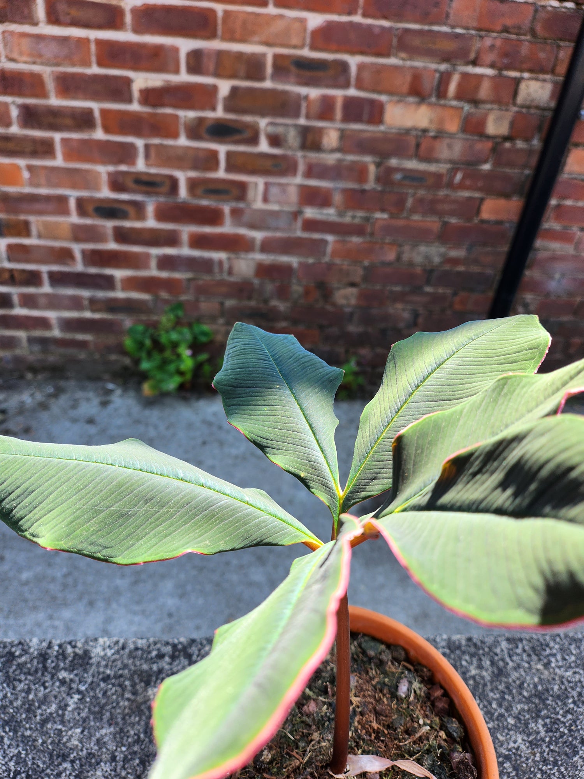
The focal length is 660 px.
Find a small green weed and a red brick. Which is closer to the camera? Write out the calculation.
Small green weed: pixel (169, 351), depth ≈ 214.7 cm
Red brick: pixel (263, 29), depth ≈ 168.7 cm
Compare the depths: 168.7 < 214.7
Answer: red brick
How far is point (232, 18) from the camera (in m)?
1.68
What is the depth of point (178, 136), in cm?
182.6
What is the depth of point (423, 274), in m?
2.09
